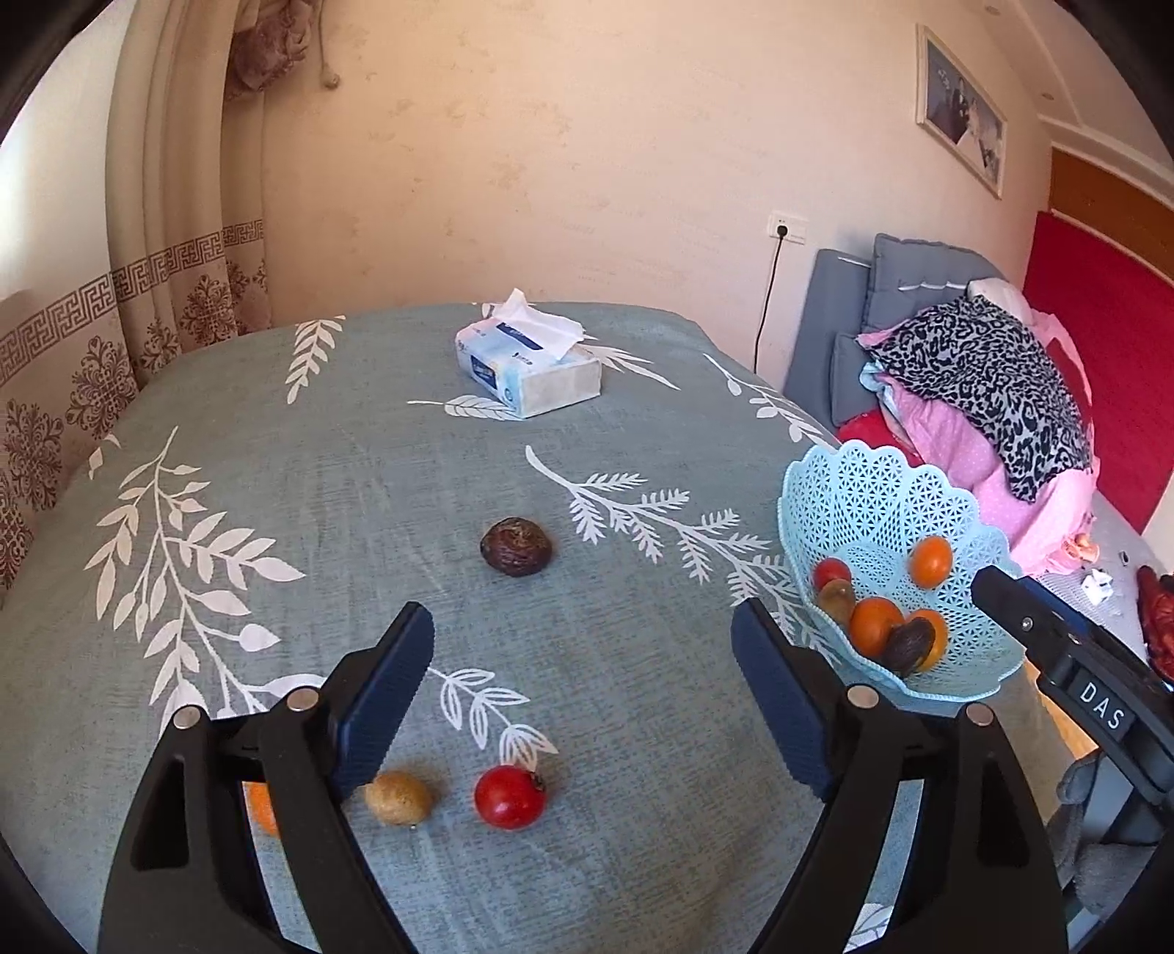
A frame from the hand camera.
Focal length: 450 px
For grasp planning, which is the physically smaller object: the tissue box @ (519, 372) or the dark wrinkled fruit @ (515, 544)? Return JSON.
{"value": "dark wrinkled fruit"}
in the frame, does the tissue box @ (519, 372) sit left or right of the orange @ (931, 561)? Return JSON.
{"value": "left"}
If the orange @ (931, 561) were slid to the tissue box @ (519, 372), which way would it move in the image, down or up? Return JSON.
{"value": "up"}
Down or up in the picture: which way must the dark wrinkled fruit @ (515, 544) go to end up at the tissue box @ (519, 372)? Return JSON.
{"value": "up"}
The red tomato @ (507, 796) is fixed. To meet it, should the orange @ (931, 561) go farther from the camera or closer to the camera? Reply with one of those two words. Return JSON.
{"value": "closer"}
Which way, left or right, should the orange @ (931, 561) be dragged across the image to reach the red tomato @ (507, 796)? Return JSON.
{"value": "left"}
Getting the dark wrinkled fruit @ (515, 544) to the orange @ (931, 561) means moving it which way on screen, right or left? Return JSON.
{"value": "right"}
